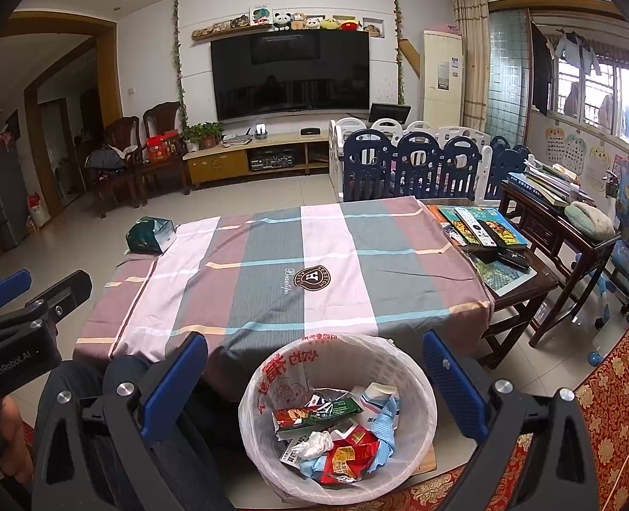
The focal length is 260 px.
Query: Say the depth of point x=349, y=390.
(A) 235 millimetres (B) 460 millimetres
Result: B
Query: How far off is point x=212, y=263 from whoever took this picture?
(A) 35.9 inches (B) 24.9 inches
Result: B
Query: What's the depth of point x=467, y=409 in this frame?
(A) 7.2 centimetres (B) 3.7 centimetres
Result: A
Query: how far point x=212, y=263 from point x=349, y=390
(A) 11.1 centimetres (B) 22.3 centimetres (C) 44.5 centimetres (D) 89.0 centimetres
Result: C
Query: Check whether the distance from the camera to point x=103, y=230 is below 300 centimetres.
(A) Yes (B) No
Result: A
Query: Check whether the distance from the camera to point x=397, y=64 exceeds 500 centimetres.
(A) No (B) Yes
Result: A
